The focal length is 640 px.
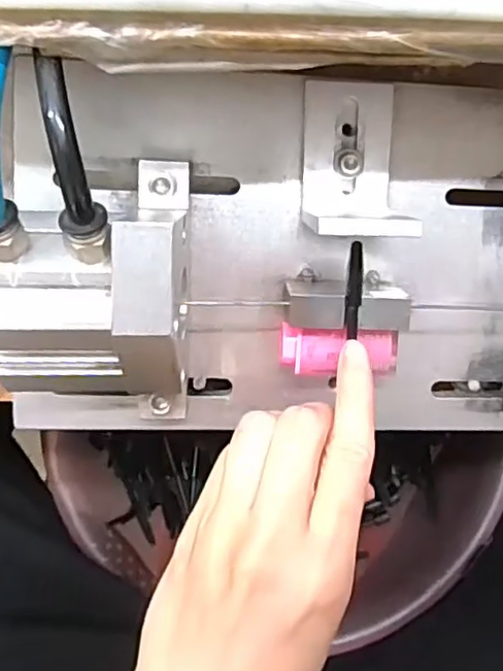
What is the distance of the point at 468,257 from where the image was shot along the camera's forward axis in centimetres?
27.7

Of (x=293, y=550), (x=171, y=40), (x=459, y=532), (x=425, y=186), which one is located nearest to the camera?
(x=171, y=40)

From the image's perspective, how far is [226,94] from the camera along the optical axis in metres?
0.256

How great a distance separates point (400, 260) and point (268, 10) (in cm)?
13.5

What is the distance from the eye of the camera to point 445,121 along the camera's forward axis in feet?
0.852

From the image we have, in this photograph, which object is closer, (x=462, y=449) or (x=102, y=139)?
(x=102, y=139)

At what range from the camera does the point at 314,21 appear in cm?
17.8

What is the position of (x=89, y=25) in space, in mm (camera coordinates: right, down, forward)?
(-49, -93, 185)

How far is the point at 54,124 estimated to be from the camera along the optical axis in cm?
19.1

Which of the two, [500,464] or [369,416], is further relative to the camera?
[500,464]

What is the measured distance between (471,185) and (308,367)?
10.8 cm

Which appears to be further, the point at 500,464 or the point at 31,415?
the point at 500,464

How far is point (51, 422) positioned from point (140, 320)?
105 mm

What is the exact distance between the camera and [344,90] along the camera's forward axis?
0.820 feet

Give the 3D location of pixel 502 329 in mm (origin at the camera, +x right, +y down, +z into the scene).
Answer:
(116, -3, 286)

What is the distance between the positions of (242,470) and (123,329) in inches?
2.58

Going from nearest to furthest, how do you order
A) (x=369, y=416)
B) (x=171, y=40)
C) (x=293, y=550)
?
(x=171, y=40)
(x=293, y=550)
(x=369, y=416)

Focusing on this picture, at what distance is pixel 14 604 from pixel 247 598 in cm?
31.1

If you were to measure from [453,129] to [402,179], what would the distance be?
3.2 centimetres

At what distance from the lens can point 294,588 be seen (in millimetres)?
210

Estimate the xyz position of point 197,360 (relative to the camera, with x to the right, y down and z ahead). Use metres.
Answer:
(-0.023, 0.009, 0.289)

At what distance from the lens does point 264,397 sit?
29.4cm

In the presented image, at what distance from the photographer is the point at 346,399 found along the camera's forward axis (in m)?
0.241
